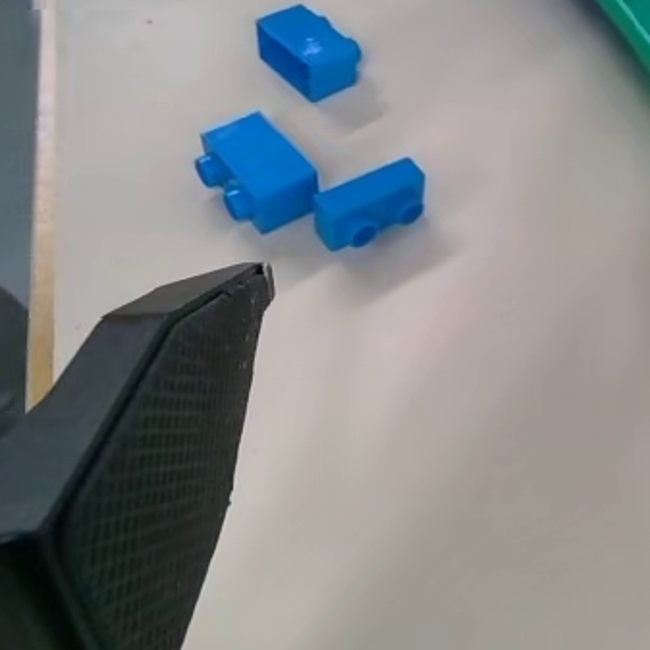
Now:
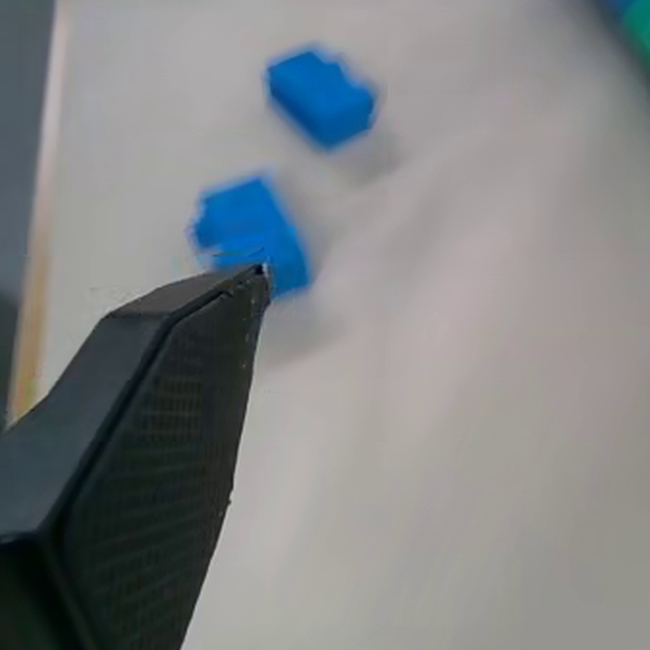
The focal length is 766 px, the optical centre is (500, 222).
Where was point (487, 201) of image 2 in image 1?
[466, 146]
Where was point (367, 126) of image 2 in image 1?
[353, 78]
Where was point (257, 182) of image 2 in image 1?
[256, 120]
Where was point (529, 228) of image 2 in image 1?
[506, 169]
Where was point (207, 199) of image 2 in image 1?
[209, 135]
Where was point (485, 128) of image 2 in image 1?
[462, 82]
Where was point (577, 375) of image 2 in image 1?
[554, 293]
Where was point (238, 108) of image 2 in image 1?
[228, 62]
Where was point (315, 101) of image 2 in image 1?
[306, 51]
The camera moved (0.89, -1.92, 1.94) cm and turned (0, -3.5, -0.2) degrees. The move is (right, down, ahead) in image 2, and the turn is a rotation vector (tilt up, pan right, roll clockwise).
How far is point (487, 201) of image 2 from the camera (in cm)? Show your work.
Same point in image 1: (466, 146)
Lens distortion: small
Corrected for the turn = (466, 146) rotated by (0, 3.5, 0.2) degrees = (513, 146)
Parallax in y = 146 - 201 = -55 px
Pixels from centre = 146 - 222 = -76 px
Depth = (focal length * move down - pixels from centre * move ahead) / parallax = (766 * (-1.92) - (-76) * 1.94) / (-55) = (-1470.72 - (-147.44)) / (-55) = -1323.28 / (-55) = 24.1 cm
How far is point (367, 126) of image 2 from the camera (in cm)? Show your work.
Same point in image 1: (353, 78)
Lens distortion: small
Corrected for the turn = (353, 78) rotated by (0, 3.5, 0.2) degrees = (402, 79)
Parallax in y = 79 - 126 = -47 px
Pixels from centre = 79 - 222 = -143 px
Depth = (focal length * move down - pixels from centre * move ahead) / parallax = (766 * (-1.92) - (-143) * 1.94) / (-47) = (-1470.72 - (-277.42)) / (-47) = -1193.3 / (-47) = 25.4 cm
